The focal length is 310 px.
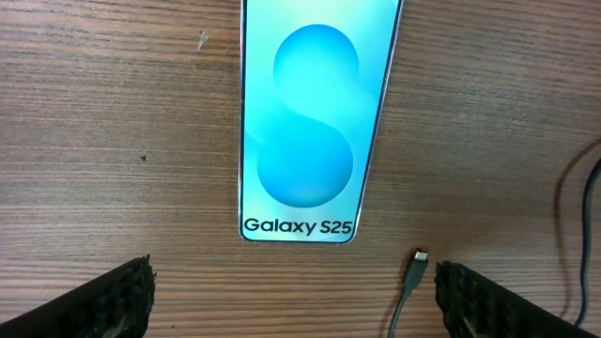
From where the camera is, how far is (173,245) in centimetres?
18.5

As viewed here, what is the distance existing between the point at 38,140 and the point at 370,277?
0.696 ft

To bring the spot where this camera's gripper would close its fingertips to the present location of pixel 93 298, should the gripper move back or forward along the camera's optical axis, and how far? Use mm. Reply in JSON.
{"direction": "back", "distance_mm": 26}

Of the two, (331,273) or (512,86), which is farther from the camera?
(331,273)

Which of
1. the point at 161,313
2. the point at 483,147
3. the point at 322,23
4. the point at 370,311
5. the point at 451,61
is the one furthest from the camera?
the point at 370,311

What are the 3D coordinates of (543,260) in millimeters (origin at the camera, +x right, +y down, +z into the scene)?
(184, 69, 229)

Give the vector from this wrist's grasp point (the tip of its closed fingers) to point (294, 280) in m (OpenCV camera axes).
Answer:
(-0.004, 0.042, 0.113)

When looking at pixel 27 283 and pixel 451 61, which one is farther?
pixel 27 283

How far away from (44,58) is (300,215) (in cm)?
14.4

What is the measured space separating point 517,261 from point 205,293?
0.751 feet

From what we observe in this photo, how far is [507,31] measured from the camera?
0.154 meters

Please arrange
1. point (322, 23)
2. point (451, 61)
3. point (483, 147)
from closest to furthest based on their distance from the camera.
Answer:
point (322, 23) → point (451, 61) → point (483, 147)

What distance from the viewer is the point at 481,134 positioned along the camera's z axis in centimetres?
17.7

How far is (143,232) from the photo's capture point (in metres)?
0.179

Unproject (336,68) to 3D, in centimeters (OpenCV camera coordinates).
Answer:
(1.7, -4.8, 14.4)

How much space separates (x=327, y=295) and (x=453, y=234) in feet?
0.320

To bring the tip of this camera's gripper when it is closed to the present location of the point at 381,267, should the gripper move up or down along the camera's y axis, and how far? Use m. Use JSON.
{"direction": "down", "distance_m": 0.034}

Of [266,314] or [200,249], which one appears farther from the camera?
[266,314]

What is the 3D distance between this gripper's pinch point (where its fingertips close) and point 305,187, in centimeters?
7.7

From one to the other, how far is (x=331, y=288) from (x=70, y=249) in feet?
0.545

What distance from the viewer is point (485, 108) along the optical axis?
0.170 metres

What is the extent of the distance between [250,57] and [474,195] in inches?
6.36

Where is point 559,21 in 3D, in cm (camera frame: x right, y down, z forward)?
(13.2, -7.6, 15.5)

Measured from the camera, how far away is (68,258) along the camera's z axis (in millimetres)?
181

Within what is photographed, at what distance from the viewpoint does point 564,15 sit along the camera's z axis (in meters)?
0.154

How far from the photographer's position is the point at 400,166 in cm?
18.0

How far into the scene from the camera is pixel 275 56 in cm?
13.9
